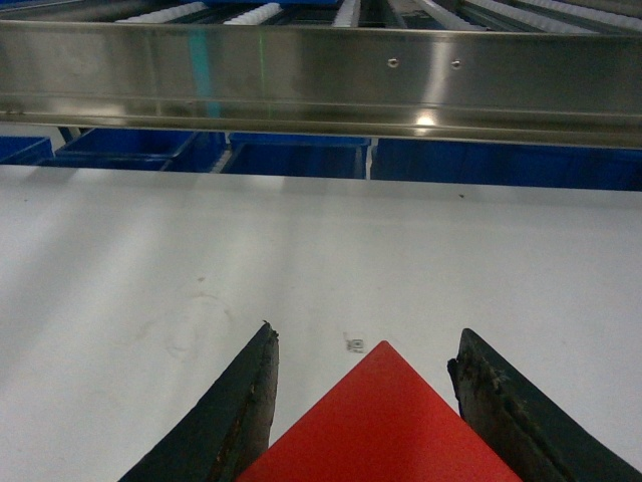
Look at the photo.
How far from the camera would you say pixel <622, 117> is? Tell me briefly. Pixel <622, 117> has a depth from the camera of 38.8 cm.
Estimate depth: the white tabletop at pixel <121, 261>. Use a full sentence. The photo places the white tabletop at pixel <121, 261> at a depth of 39.9 cm.
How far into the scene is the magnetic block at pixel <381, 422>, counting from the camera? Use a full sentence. Measured from the camera, the magnetic block at pixel <381, 422> is 6.6 cm away.
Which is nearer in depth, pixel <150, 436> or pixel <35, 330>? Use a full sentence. Weighing pixel <150, 436> against pixel <35, 330> for camera distance, the nearer is pixel <150, 436>.
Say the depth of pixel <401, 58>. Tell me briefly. The depth of pixel <401, 58> is 36.1 cm.
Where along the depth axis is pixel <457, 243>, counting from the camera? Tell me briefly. The camera is separated from pixel <457, 243> by 41.9 cm.
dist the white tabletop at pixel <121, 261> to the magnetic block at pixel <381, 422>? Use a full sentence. The actual distance between the white tabletop at pixel <121, 261> and the magnetic block at pixel <381, 422> is close to 39.8 cm.
